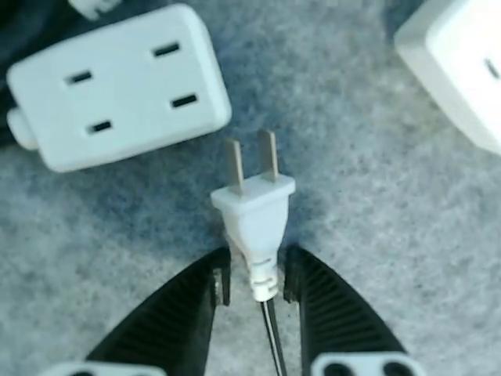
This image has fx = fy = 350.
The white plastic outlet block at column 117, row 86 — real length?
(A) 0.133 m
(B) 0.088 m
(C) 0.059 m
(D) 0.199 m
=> (C) 0.059 m
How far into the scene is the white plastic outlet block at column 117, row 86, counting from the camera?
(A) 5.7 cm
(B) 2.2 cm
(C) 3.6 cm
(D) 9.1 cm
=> (D) 9.1 cm
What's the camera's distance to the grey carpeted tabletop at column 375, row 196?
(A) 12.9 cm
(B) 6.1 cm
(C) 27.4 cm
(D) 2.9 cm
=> (A) 12.9 cm
